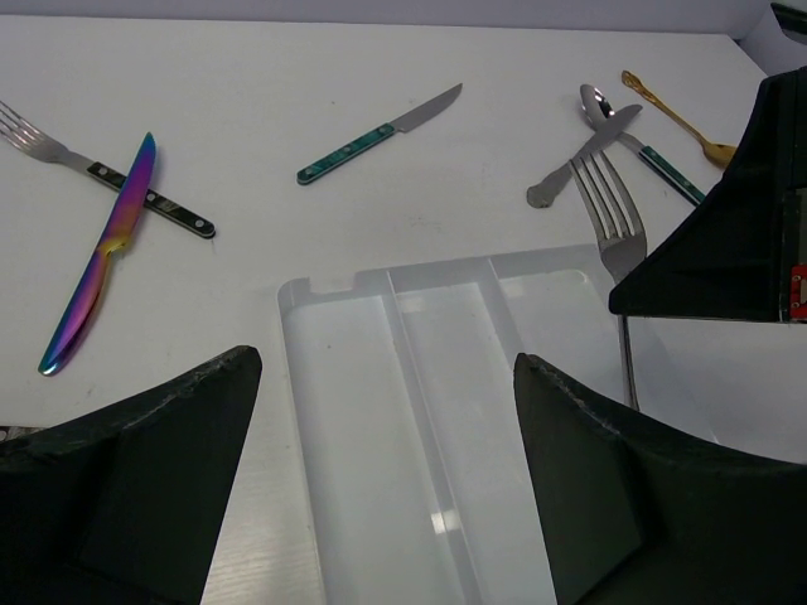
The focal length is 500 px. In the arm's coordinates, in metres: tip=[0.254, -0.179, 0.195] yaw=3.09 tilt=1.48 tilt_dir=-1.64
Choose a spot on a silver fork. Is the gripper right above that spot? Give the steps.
Silver fork: pixel (40, 144)
Spot straight below the gripper: (336, 501)
Error right in the image: about -0.264 m
Error up in the image: about 0.263 m
Image right, in the arm's axes = (cos(yaw), sin(yaw)) = (cos(3.09), sin(3.09)) = (-0.999, 0.052)
Image up, in the arm's axes = (-sin(yaw), cos(yaw)) = (-0.052, -0.999)
Move = error right * image right + error up * image up = -0.264 * (-0.999, 0.052) + 0.263 * (-0.052, -0.999) = (0.250, -0.276) m
New position = tip + move = (0.254, -0.179) + (0.250, -0.276) = (0.504, -0.455) m
Length of the move = sqrt(0.250^2 + (-0.276)^2) = 0.372 m
Lined up (within 0.02 m)? 0.372 >= 0.02, so no
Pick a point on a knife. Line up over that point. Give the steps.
Knife: pixel (424, 112)
Spot straight below the gripper: (336, 501)
Error right in the image: about 0.056 m
Error up in the image: about 0.380 m
Image right, in the arm's axes = (cos(yaw), sin(yaw)) = (cos(3.09), sin(3.09)) = (-0.999, 0.052)
Image up, in the arm's axes = (-sin(yaw), cos(yaw)) = (-0.052, -0.999)
Move = error right * image right + error up * image up = 0.056 * (-0.999, 0.052) + 0.380 * (-0.052, -0.999) = (-0.076, -0.377) m
New position = tip + move = (0.254, -0.179) + (-0.076, -0.377) = (0.178, -0.556) m
Length of the move = sqrt((-0.076)^2 + (-0.377)^2) = 0.385 m
Lined up before the move (within 0.02 m)? 0.385 >= 0.02, so no
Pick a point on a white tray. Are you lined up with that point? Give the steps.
White tray: pixel (401, 353)
Spot straight below the gripper: (336, 501)
Error right in the image: about 0.037 m
Error up in the image: about 0.101 m
Image right, in the arm's axes = (cos(yaw), sin(yaw)) = (cos(3.09), sin(3.09)) = (-0.999, 0.052)
Image up, in the arm's axes = (-sin(yaw), cos(yaw)) = (-0.052, -0.999)
Move = error right * image right + error up * image up = 0.037 * (-0.999, 0.052) + 0.101 * (-0.052, -0.999) = (-0.042, -0.099) m
New position = tip + move = (0.254, -0.179) + (-0.042, -0.099) = (0.212, -0.278) m
Length of the move = sqrt((-0.042)^2 + (-0.099)^2) = 0.108 m
Lined up (within 0.02 m)? 0.108 >= 0.02, so no
